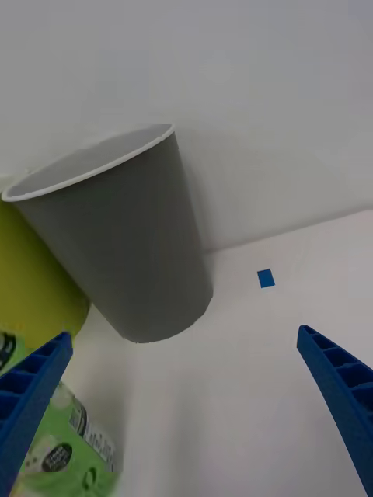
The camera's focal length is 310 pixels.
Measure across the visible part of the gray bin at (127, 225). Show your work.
Actual span ≈ 27.9 cm
Edges: (84, 150), (142, 341)
Span in pixels = √((142 − 84)² + (341 − 150)²) = 200 px
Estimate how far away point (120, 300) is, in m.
0.355
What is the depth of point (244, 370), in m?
0.313
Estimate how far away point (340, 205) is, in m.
0.482
